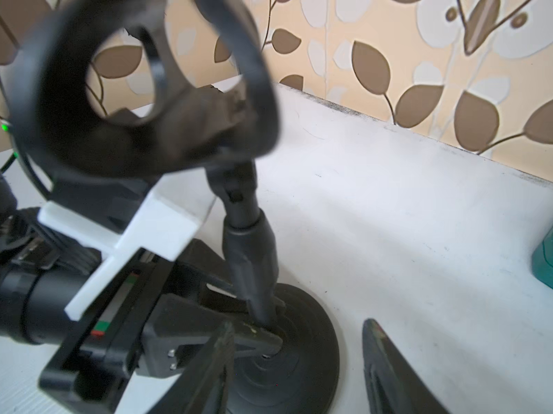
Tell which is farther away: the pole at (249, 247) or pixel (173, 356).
Pixel (173, 356)
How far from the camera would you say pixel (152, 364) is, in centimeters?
About 13.2 cm
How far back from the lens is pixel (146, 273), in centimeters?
About 14.2 cm
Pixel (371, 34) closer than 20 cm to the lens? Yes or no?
No
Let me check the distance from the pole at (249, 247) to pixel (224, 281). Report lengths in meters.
About 0.069 m
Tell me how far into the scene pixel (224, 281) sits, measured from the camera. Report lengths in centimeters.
About 16.4 cm
